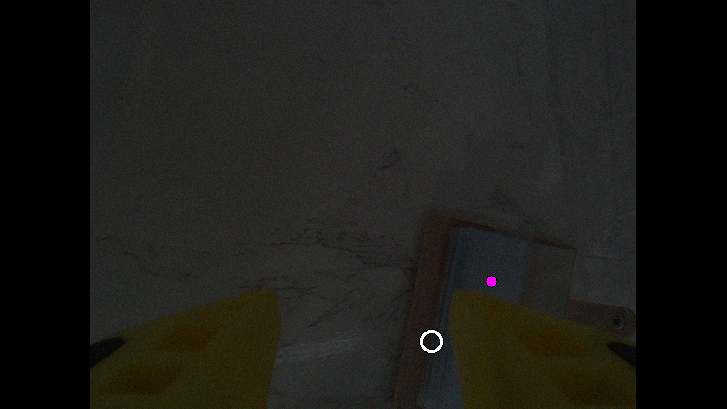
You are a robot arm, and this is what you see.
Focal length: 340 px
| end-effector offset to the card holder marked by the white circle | right: 3.4 cm, down: 7.3 cm and forward: 4.6 cm |
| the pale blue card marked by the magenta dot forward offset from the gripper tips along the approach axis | 7.2 cm |
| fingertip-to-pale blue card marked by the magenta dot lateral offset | right: 6.9 cm |
